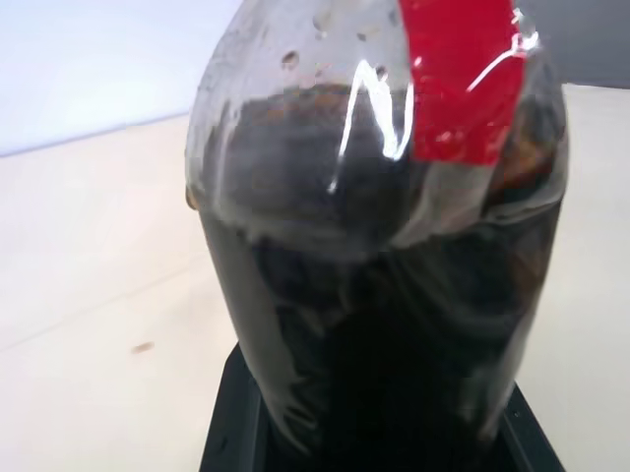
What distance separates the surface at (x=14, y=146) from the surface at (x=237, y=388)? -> 60.8 centimeters
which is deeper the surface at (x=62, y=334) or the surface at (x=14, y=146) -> The surface at (x=14, y=146)
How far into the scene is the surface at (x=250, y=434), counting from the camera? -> 5.8 centimeters
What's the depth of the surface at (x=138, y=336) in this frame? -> 20.9 centimeters
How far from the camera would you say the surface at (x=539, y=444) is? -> 6.1 centimeters
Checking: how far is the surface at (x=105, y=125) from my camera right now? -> 56.9 centimeters
